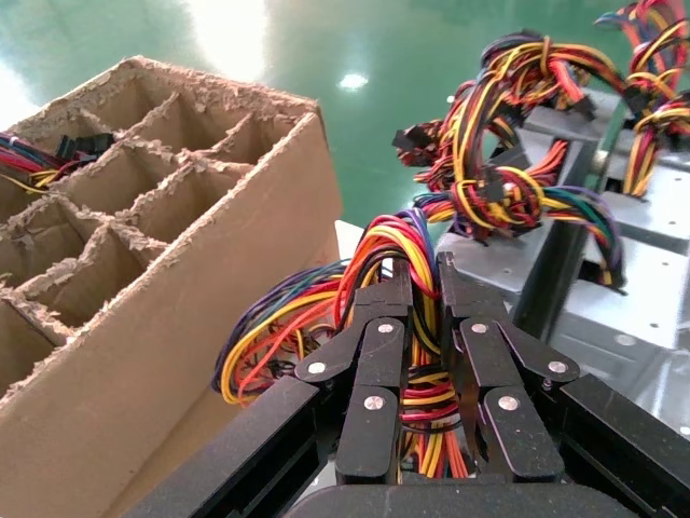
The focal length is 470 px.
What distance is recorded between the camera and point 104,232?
15.86 inches

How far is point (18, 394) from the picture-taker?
0.953 feet

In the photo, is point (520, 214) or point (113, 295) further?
point (113, 295)

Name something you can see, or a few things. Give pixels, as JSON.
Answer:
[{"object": "wires", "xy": [405, 244]}]

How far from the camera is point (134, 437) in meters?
0.370

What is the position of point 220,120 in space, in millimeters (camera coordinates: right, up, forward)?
(-135, 152, 532)

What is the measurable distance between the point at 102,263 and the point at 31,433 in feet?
0.481

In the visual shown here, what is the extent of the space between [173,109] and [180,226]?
15.8cm

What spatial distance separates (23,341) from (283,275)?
8.30 inches

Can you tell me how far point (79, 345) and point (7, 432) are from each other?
5.8cm

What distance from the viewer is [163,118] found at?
52.8 cm

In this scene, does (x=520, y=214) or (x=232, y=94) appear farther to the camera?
(x=232, y=94)

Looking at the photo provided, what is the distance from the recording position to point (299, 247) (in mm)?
482

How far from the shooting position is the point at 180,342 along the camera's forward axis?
380 mm

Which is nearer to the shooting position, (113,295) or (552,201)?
(552,201)

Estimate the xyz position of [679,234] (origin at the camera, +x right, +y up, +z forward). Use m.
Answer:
(0.228, 0.017, 0.297)

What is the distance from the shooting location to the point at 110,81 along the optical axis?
543mm

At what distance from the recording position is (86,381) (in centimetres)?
32.3
